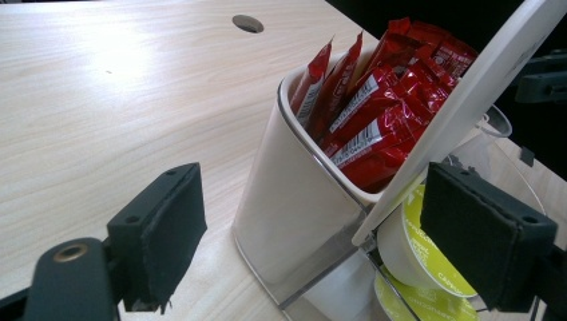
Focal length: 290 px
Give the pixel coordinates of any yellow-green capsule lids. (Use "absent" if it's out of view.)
(428, 257)
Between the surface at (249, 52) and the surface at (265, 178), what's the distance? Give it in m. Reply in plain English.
Roughly 0.29 m in a straight line.
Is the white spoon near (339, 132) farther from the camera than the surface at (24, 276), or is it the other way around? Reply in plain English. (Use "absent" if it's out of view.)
absent
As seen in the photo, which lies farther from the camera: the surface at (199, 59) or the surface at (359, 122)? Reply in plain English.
The surface at (199, 59) sits farther back.
